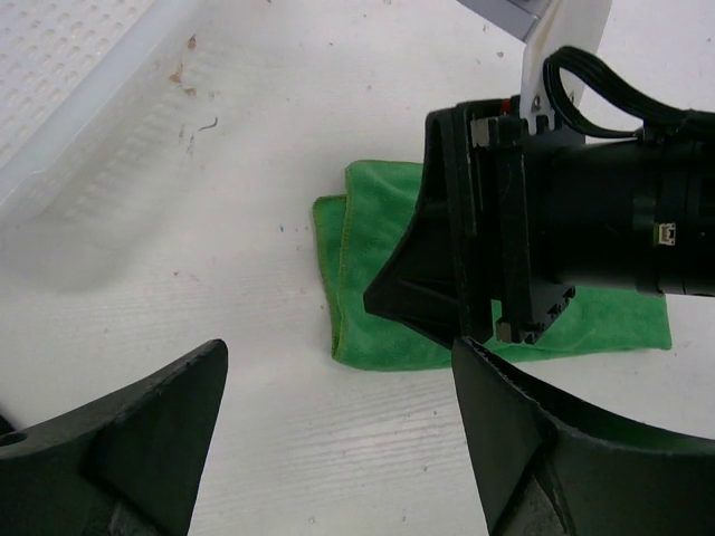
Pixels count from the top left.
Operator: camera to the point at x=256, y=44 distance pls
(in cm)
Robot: That's 32.8 cm.
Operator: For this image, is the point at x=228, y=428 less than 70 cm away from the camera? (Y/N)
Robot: Y.
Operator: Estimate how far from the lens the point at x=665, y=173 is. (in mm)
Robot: Around 135 mm.
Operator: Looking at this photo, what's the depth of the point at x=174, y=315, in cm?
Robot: 28.9 cm, roughly.
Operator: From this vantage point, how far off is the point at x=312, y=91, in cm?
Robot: I'd say 33.4 cm.
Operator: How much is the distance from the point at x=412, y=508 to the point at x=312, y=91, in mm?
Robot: Roughly 317 mm in a straight line.
